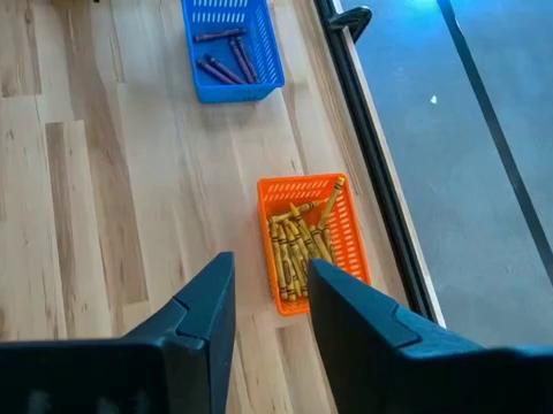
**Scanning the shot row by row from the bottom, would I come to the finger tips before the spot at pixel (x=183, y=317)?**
Nope

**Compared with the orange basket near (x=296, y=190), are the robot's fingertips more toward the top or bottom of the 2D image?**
Bottom

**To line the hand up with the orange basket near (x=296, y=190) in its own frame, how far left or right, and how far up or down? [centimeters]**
Right by 5.3 cm and down by 8.3 cm

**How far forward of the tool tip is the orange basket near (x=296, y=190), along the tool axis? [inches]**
13.2 in

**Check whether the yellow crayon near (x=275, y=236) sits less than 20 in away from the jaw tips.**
Yep

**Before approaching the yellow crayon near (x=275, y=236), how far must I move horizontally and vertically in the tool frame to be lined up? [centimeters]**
Right by 2.8 cm and down by 13.6 cm

